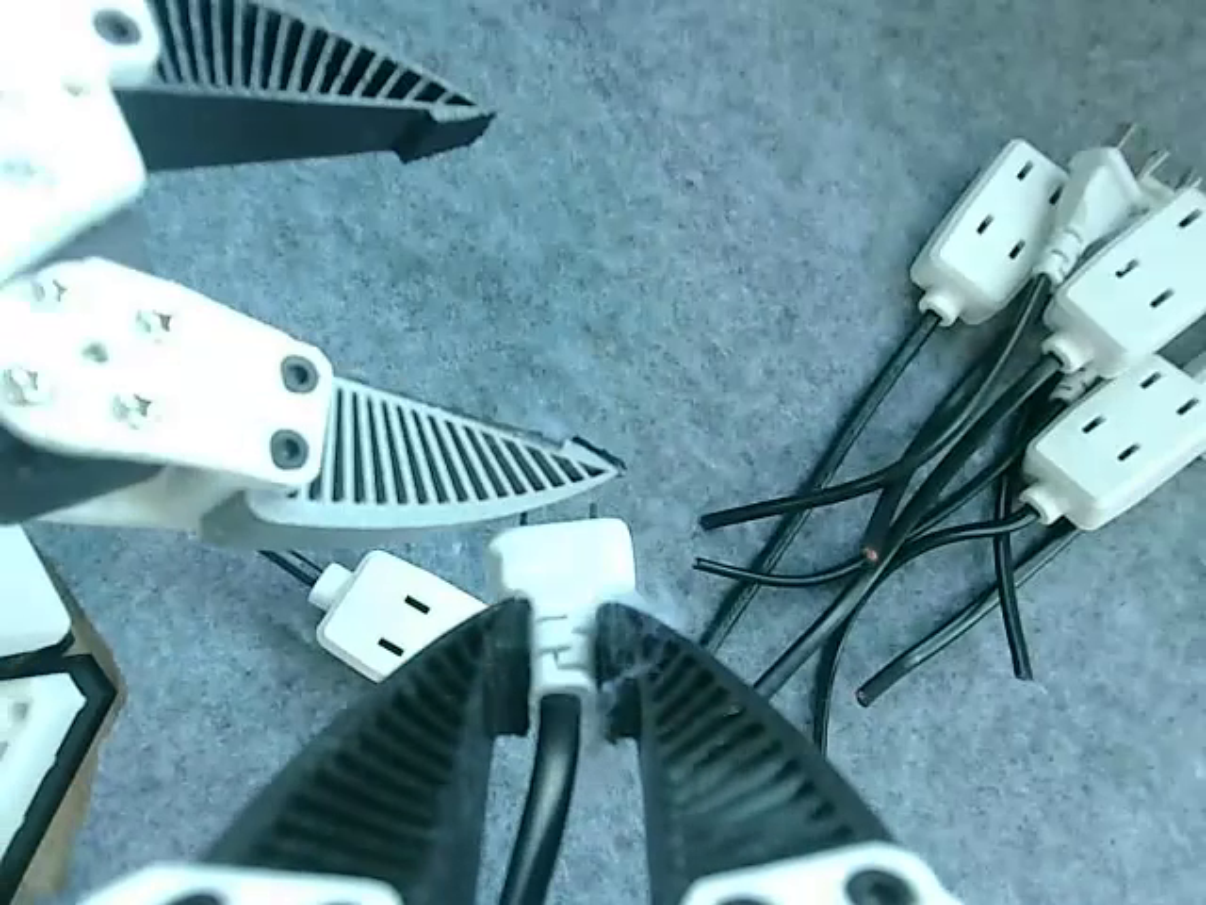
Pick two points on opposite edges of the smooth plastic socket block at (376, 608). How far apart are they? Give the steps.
Actual size ~ 3.1 cm
Edges: (323, 646), (428, 573)
Size in the image = sqrt((428 - 323)**2 + (646 - 573)**2) = 128 px
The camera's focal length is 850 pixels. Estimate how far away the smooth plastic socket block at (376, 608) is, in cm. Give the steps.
Distance = focal length * actual size / size in the image = 850 * 3.1 / 128 = 20.6 cm
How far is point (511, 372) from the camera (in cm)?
24.6
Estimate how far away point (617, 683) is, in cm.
11.3
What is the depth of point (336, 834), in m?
0.082
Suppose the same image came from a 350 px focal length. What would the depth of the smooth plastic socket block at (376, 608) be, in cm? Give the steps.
Distance = focal length * actual size / size in the image = 350 * 3.1 / 128 = 8.5 cm
